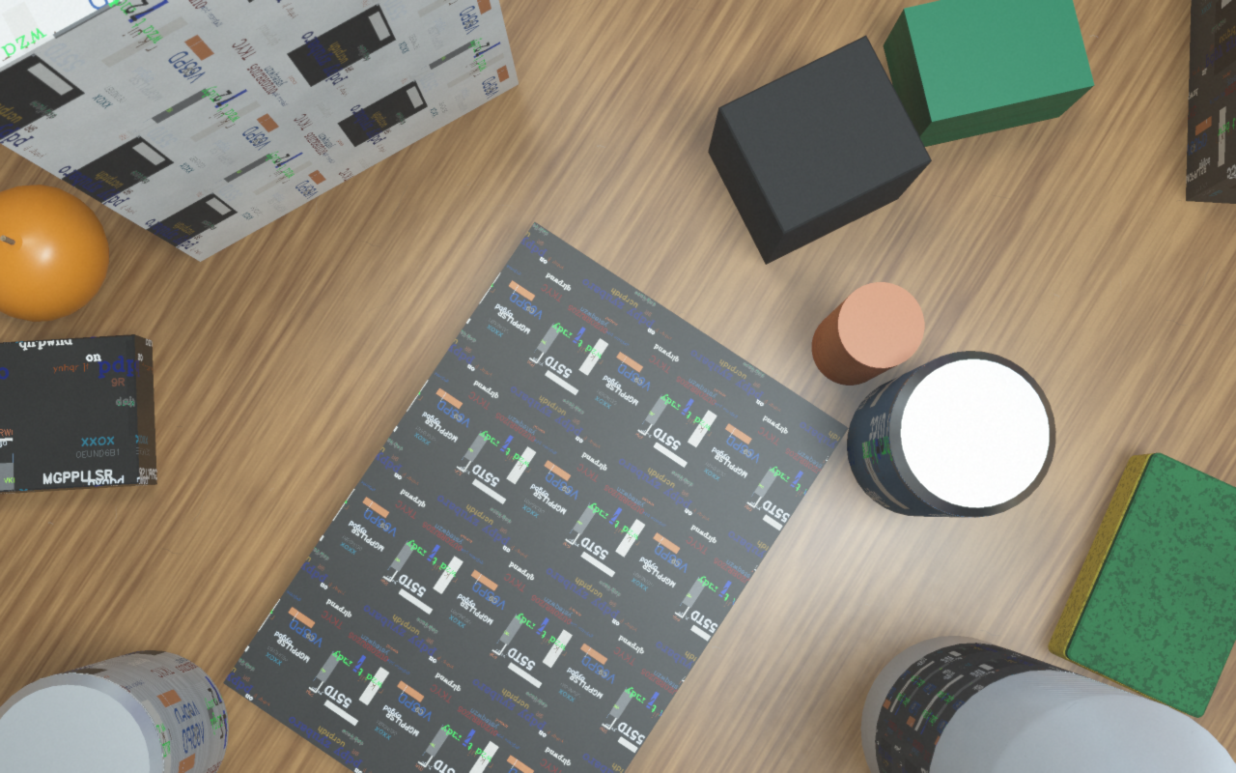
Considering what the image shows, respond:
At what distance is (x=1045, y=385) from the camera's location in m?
0.72

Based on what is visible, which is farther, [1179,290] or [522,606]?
[1179,290]

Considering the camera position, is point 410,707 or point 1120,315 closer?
point 410,707

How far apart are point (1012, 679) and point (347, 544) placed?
0.30m

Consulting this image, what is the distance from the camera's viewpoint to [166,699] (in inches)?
24.99

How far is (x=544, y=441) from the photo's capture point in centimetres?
68.6

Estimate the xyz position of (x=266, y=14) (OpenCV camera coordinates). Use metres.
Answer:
(-0.117, -0.124, 0.508)

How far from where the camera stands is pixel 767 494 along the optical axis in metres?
0.68

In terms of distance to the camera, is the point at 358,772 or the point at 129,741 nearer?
the point at 129,741

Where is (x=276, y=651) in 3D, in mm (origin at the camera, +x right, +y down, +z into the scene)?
(-152, 118, 679)

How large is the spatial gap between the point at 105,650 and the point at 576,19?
0.37 m

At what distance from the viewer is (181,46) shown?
49.6 centimetres

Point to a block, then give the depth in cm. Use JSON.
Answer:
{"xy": [986, 65], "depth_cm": 67.8}

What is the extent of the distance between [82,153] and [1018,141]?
43.0cm

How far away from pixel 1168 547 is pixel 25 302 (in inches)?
20.57

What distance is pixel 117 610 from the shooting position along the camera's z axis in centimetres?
71.3

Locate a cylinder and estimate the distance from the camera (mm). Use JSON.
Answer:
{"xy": [868, 333], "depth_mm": 633}

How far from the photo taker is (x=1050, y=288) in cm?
72.5

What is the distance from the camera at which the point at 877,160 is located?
2.120ft
